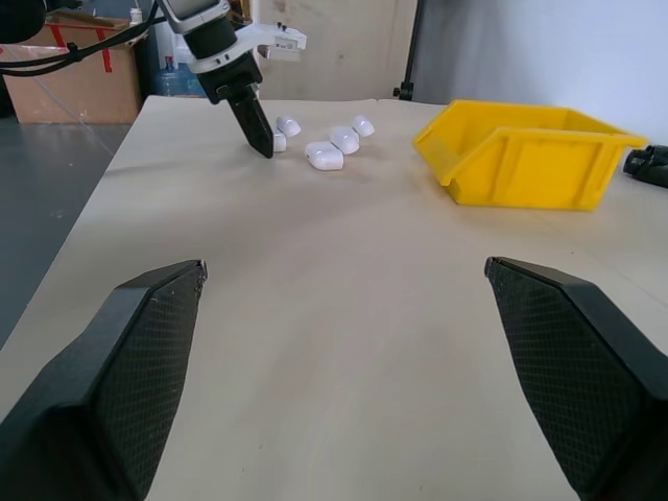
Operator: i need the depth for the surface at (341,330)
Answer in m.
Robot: Approximately 0.236 m.
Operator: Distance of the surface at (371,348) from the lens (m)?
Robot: Approximately 0.225 m.
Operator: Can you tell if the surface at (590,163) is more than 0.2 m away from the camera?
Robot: Yes.
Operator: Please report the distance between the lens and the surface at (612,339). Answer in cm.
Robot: Approximately 6.3 cm.
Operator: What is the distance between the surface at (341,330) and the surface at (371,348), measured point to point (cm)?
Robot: Approximately 2.0 cm.
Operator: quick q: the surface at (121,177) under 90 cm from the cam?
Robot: Yes.
